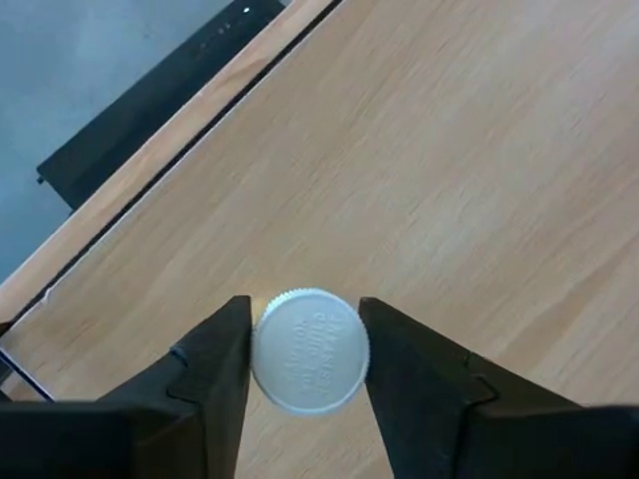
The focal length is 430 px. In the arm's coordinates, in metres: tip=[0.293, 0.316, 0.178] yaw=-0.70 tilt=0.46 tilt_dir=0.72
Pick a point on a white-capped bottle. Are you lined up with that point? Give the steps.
White-capped bottle: at (309, 349)
Where the gripper would land: (312, 318)
Offset right in the image ~ -0.004 m
Offset up in the image ~ -0.005 m
Image right, in the arm's axes = (cos(yaw), sin(yaw)) = (cos(-0.70), sin(-0.70)) = (0.765, -0.644)
Image up, in the arm's axes = (-sin(yaw), cos(yaw)) = (0.644, 0.765)
Move = offset right * image right + offset up * image up = -0.004 * (0.765, -0.644) + (-0.005) * (0.644, 0.765) = (-0.006, -0.001) m
Target = tip + move = (0.293, 0.316) + (-0.006, -0.001) = (0.287, 0.315) m
Distance to move = sqrt((-0.006)**2 + (-0.001)**2) = 0.006 m
Lined up (within 0.02 m)? 0.006 < 0.02, so yes
